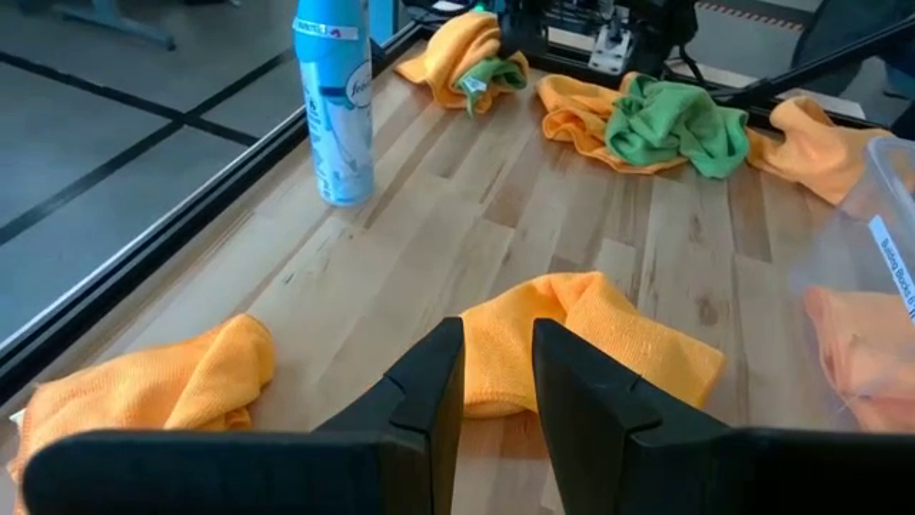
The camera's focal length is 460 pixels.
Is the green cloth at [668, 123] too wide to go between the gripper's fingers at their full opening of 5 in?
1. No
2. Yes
1
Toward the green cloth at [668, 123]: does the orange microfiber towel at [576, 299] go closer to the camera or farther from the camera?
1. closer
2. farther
2
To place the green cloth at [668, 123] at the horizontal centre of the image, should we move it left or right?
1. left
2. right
1
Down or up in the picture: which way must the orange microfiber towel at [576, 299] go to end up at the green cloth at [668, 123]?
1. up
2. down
1
